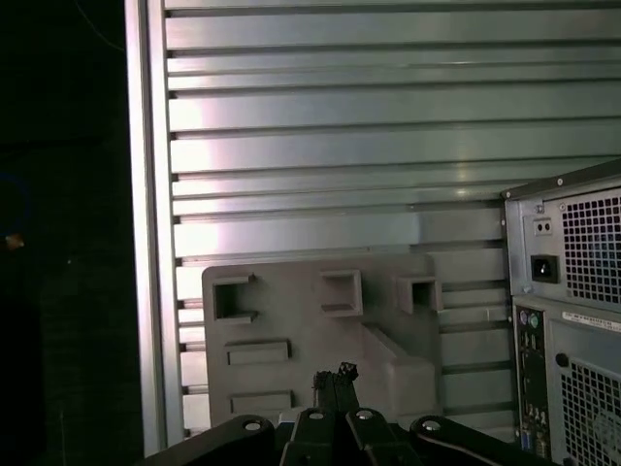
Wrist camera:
From the surface at (24, 282) to the surface at (474, 263) it is 129.7 cm.
The z-distance from the camera to the surface at (283, 145) is 36.9 cm.
The scene depth at the surface at (479, 106) is 38.0 cm.
